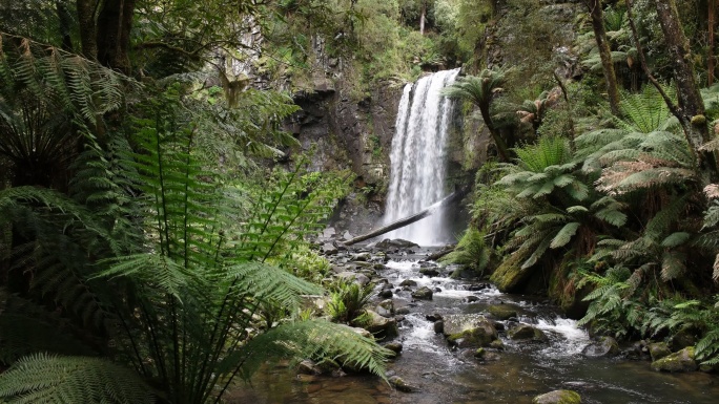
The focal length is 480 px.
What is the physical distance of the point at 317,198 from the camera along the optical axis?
1972mm

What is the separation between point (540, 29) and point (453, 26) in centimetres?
1185

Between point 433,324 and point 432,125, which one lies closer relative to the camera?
point 433,324

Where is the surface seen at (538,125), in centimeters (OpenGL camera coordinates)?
(354, 152, -945)

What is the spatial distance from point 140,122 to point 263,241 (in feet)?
2.03

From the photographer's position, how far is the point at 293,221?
186 centimetres

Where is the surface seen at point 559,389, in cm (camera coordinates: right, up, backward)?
(161, -151, -384)

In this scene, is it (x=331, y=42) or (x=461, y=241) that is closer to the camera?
(x=331, y=42)

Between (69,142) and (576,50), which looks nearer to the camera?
(69,142)

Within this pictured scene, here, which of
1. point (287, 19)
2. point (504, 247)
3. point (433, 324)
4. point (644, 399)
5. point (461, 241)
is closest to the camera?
point (644, 399)

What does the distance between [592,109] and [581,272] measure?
3.81m

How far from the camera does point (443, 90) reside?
33.0 ft

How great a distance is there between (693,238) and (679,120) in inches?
49.9

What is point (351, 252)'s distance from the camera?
1334cm

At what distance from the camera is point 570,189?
6.68m

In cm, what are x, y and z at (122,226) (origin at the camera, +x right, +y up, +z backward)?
(-83, -9, -168)

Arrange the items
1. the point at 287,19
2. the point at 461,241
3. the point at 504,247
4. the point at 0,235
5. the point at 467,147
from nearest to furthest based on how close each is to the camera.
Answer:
the point at 0,235 → the point at 287,19 → the point at 504,247 → the point at 461,241 → the point at 467,147

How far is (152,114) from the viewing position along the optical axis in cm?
191

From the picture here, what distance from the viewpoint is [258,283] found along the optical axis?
1491 millimetres

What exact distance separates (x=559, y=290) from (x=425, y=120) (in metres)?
11.5

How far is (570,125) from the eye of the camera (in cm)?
801

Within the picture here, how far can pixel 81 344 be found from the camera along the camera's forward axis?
1739 mm

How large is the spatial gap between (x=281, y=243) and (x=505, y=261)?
7019 millimetres
